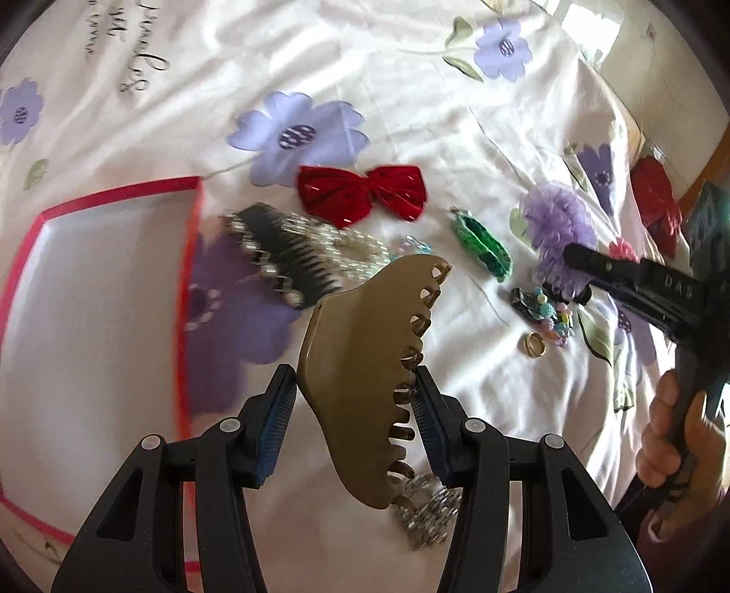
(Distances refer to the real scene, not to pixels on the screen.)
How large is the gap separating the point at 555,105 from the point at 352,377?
0.74m

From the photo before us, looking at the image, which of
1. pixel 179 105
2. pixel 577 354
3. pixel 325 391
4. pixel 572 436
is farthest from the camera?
pixel 179 105

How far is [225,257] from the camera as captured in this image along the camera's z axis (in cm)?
20.2

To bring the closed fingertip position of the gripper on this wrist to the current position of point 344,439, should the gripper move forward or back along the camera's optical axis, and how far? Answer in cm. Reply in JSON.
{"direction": "back", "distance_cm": 4.0}

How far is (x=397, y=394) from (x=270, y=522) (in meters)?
0.11

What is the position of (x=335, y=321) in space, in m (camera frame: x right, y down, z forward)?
(-0.006, 0.008, 0.104)

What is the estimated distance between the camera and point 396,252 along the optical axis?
0.752 feet

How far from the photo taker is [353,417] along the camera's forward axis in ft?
0.30

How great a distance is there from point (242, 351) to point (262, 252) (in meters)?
0.07

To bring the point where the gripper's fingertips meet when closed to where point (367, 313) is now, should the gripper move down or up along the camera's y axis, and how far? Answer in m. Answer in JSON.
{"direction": "up", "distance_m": 0.029}

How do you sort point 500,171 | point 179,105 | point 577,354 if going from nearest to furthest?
1. point 577,354
2. point 179,105
3. point 500,171

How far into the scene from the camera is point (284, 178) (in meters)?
0.26

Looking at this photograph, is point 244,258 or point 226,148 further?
point 226,148

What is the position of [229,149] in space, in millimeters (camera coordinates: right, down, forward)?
(-131, -161, 250)

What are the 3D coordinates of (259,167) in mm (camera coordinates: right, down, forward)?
(-98, -139, 262)

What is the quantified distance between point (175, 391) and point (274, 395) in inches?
2.80

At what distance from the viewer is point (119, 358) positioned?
0.14m

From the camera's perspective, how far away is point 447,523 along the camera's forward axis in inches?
4.75

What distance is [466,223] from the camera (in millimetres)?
253

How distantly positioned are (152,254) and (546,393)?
1.096ft

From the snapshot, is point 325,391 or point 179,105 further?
point 179,105

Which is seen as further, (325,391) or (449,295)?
(449,295)

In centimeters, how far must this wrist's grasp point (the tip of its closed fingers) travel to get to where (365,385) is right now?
3.4

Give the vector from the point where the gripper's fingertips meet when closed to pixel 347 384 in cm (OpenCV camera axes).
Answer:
(-0.1, -0.5, -3.4)

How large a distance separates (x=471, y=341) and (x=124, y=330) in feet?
0.83

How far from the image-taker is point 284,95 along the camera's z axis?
278 mm

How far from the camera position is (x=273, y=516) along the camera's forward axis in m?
0.12
